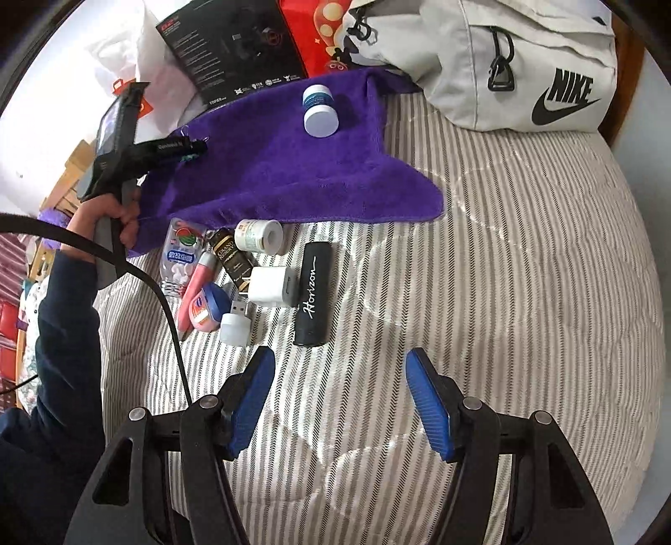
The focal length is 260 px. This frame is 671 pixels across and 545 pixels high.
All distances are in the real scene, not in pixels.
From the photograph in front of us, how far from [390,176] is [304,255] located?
0.09 m

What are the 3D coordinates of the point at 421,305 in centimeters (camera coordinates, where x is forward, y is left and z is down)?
(17.2, -5.6, 1.4)

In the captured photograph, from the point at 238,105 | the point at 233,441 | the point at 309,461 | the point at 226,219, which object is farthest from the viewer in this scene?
the point at 238,105

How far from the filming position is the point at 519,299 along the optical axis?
0.511ft

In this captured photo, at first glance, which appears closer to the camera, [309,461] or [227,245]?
[309,461]

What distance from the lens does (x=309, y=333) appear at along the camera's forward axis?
0.17 metres

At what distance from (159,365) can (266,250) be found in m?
0.16

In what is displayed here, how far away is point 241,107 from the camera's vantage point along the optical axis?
0.936 ft

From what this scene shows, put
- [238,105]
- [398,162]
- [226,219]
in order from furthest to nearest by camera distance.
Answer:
[238,105], [226,219], [398,162]

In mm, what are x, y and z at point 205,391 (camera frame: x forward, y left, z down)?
(185, 115, 90)

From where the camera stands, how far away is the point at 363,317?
17.9cm

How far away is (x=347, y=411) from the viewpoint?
0.16 metres

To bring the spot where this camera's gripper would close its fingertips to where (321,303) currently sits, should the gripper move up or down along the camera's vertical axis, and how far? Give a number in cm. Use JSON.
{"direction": "up", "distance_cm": 2.4}

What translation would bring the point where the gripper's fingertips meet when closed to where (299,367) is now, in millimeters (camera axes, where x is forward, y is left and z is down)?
(47, 31, 22)

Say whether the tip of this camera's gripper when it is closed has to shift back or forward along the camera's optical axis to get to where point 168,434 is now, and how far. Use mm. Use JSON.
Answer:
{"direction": "back", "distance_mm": 71}

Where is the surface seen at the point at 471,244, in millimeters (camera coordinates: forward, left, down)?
(178, -100, -31)

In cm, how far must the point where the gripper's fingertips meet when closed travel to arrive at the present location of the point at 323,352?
5.0

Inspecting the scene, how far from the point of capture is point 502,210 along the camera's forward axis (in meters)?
0.18

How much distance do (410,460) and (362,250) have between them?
0.16 m

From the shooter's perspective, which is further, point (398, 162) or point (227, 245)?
point (227, 245)

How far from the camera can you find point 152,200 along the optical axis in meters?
0.28

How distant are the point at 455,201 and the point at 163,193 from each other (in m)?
0.37

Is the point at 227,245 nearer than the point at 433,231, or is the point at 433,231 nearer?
the point at 433,231

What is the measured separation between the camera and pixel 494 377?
0.14m

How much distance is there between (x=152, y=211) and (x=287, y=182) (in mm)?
216

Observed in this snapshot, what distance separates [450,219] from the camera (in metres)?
0.19

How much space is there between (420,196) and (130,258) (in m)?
0.38
